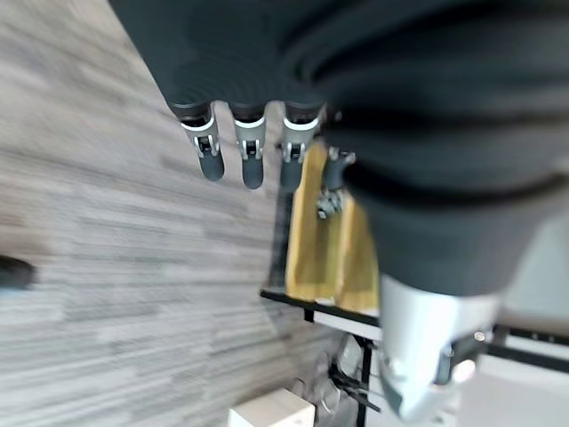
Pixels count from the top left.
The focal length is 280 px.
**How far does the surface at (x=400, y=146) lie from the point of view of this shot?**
Its depth is about 53 millimetres.

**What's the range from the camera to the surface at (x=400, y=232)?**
66 millimetres from the camera.

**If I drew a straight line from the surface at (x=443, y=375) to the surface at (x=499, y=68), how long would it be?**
It comes to 79 millimetres.

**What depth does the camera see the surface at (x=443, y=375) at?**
Close to 81 millimetres.

